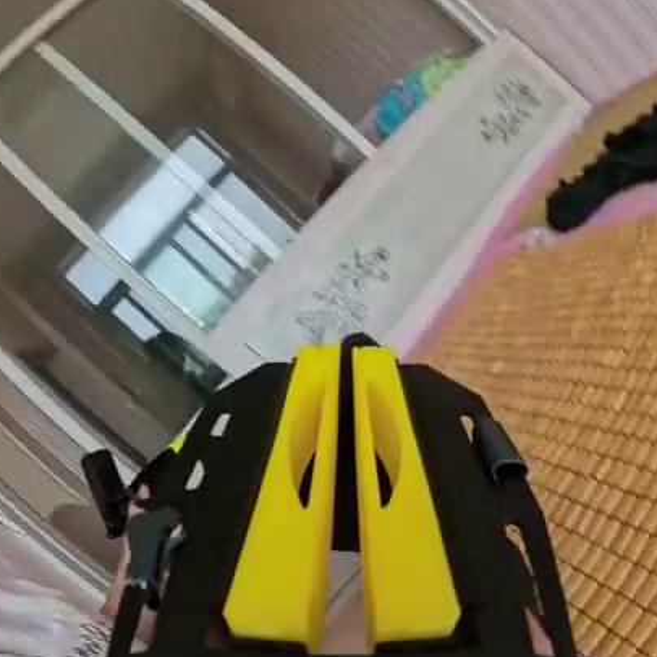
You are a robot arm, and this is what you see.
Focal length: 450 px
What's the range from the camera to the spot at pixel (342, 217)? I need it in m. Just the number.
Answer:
1.643
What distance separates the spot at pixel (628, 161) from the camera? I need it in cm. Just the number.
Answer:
105.0
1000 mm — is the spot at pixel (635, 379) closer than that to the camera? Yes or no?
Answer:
Yes
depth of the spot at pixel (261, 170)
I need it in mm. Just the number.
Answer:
1681
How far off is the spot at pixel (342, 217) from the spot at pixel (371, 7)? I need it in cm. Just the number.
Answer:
120.4
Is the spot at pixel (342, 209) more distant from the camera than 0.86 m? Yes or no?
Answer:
Yes
